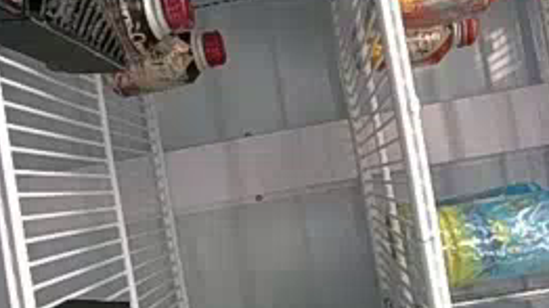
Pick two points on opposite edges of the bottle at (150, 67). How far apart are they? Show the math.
True size ≈ 12.9 cm
Opposite edges: (107, 79), (222, 48)
Size in pixels = √((222 - 107)² + (79 - 48)²) = 119 px
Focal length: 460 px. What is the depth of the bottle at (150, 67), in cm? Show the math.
Distance = focal length × true size / size in pixels = 460 × 12.9 / 119 = 49.9 cm
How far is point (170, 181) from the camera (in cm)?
65.3
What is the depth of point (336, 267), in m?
0.65
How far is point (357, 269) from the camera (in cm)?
64.2
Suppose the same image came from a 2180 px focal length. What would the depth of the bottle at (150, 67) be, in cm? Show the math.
Distance = focal length × true size / size in pixels = 2180 × 12.9 / 119 = 236.3 cm
